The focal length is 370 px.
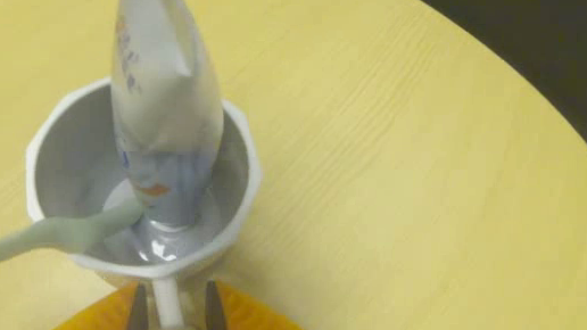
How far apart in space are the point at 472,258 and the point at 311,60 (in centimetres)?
19.2

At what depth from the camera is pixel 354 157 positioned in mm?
236

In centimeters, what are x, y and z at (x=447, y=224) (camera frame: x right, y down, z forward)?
(10.5, 4.3, 23.1)

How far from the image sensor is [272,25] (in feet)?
0.905

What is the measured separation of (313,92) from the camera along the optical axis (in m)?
0.252

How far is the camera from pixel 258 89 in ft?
0.796

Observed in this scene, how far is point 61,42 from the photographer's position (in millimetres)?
226

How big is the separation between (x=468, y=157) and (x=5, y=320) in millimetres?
320

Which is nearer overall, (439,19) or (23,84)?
(23,84)

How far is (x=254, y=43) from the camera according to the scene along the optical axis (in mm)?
262

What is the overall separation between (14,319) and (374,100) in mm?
276

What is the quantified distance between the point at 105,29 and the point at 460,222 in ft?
0.980

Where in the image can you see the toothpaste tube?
(159, 90)

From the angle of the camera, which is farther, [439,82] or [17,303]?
[439,82]

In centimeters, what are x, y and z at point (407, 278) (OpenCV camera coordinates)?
(7.4, 7.4, 21.1)

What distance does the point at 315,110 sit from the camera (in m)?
0.245

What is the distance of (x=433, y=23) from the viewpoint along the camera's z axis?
0.333 metres

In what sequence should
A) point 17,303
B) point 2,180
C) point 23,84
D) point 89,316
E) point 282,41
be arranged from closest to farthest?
point 89,316 < point 17,303 < point 2,180 < point 23,84 < point 282,41
